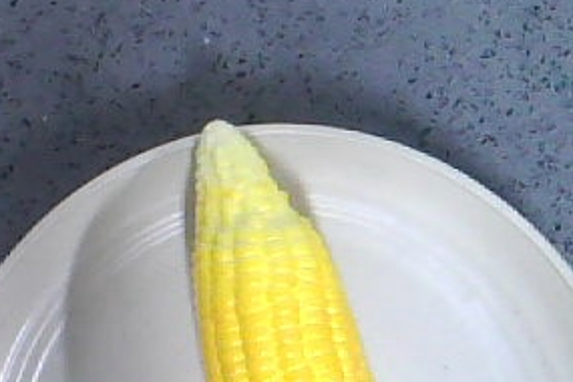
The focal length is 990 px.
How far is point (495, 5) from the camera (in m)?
0.32
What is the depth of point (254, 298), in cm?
25.9
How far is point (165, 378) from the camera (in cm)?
29.4
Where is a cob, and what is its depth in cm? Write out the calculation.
Position in the image: (282, 350)
Endpoints: (206, 371), (358, 339)
Span in pixels = √((358 - 206)² + (371 - 339)²) = 155 px
Physical span ≈ 4.1 cm
Distance = focal length × physical span / span in pixels = 990 × 4.1 / 155 = 26.2 cm
